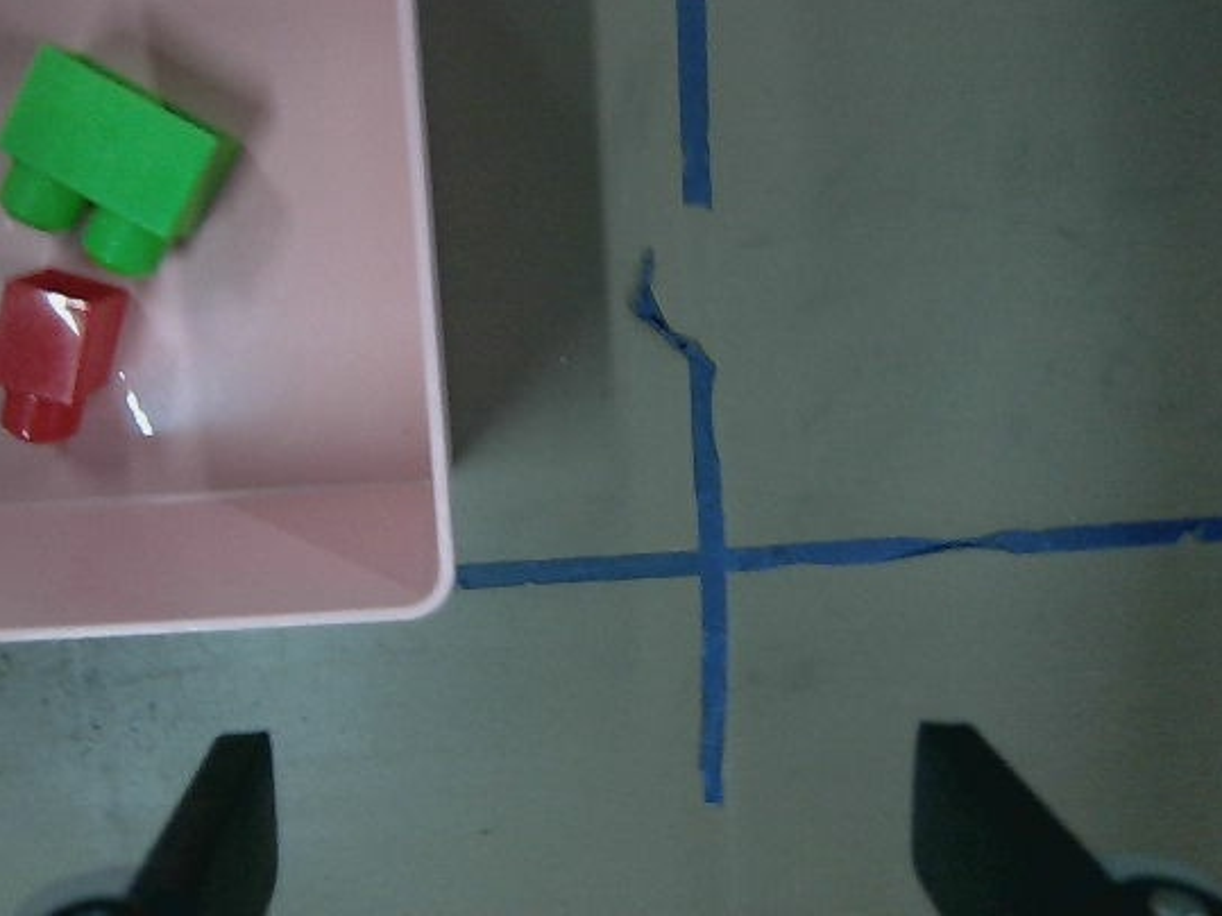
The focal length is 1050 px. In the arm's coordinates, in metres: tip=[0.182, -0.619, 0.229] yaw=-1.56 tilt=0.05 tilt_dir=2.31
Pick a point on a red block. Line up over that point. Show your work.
Red block: at (60, 320)
Where the gripper would land: (569, 448)
Error right in the image ~ -0.171 m
Error up in the image ~ 0.054 m
Image right, in the arm's axes = (cos(yaw), sin(yaw)) = (cos(-1.56), sin(-1.56)) = (0.011, -1.000)
Image up, in the arm's axes = (-sin(yaw), cos(yaw)) = (1.000, 0.011)
Move = error right * image right + error up * image up = -0.171 * (0.011, -1.000) + 0.054 * (1.000, 0.011) = (0.052, 0.172) m
New position = tip + move = (0.182, -0.619) + (0.052, 0.172) = (0.234, -0.447) m
Distance to move = sqrt(0.052**2 + 0.172**2) = 0.180 m
Already lined up (within 0.02 m)? 0.180 >= 0.02, so no
